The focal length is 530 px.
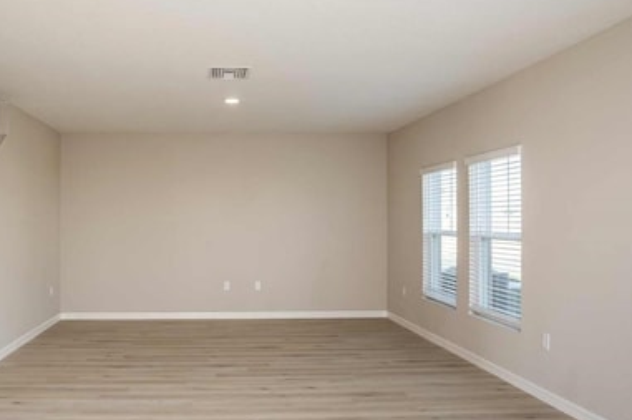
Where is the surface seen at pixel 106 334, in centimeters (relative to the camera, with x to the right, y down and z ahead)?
(-246, 146, 592)

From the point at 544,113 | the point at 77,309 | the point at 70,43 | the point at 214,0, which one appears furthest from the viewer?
the point at 77,309

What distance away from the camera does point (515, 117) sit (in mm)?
4613

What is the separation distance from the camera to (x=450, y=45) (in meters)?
3.73

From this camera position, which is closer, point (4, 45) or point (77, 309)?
point (4, 45)

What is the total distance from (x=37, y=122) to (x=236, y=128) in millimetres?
2393

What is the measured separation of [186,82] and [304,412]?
2765 millimetres

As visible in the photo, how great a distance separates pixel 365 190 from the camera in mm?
7568

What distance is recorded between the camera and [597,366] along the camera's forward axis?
3.69m

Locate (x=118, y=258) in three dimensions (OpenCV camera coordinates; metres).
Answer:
(-2.66, 0.65, 6.83)

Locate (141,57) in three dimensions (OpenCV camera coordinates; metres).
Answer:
(-1.24, -1.08, 3.65)

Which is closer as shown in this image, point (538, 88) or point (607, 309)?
point (607, 309)

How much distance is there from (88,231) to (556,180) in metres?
5.44

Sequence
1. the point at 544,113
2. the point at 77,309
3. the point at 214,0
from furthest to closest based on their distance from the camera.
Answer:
1. the point at 77,309
2. the point at 544,113
3. the point at 214,0

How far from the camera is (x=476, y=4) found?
3.04 metres

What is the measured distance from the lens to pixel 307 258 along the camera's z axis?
7.37 meters

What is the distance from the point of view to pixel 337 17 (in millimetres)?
3113

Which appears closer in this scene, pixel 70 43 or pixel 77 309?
pixel 70 43

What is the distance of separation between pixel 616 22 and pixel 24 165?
17.1 feet

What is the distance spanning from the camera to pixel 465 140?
5460mm

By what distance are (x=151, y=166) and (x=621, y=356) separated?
550 centimetres

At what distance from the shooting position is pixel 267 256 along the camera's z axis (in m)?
7.25

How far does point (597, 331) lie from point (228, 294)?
456cm
